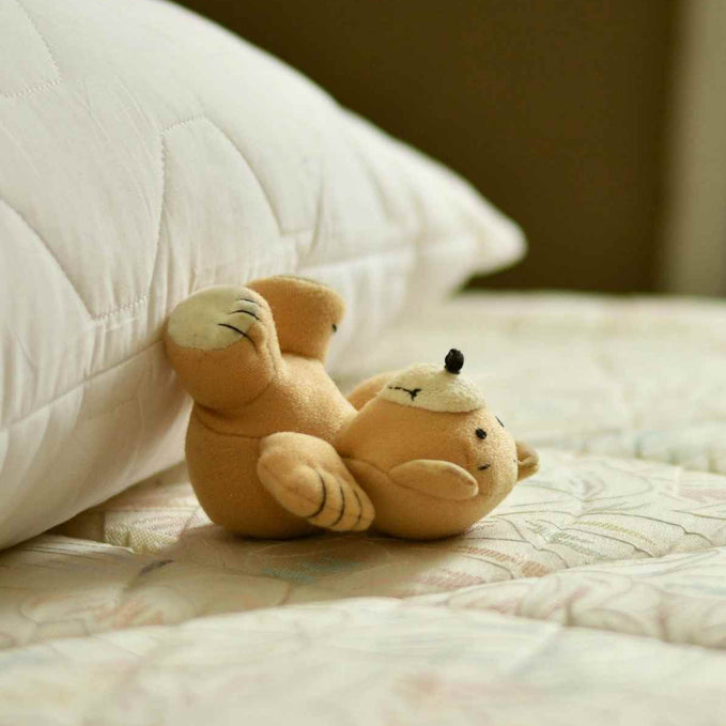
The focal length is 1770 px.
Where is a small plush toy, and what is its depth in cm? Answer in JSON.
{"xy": [325, 433], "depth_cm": 57.3}
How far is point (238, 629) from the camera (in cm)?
50.0
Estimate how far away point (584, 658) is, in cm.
47.9
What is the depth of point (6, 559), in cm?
55.8
